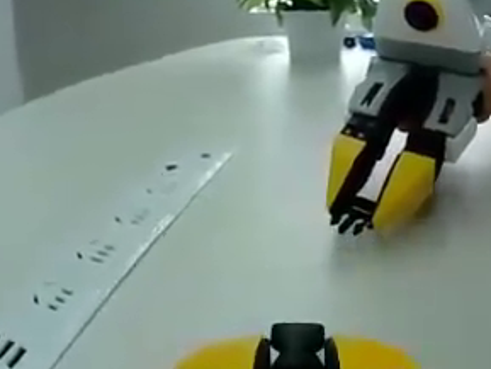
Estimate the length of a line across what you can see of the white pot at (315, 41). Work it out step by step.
Physical size ≈ 13.1 cm
Opposite edges: (287, 39), (342, 39)
Size in the image = 342 − 287 = 55 px
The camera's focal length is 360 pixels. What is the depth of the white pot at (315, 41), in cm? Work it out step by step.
Distance = focal length × physical size ÷ size in the image = 360 × 13.1 ÷ 55 = 85.7 cm
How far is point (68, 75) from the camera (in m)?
2.260
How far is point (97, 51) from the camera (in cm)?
225.4
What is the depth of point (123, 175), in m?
0.291
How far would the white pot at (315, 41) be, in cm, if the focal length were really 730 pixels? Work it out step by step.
Distance = focal length × physical size ÷ size in the image = 730 × 13.1 ÷ 55 = 173.9 cm
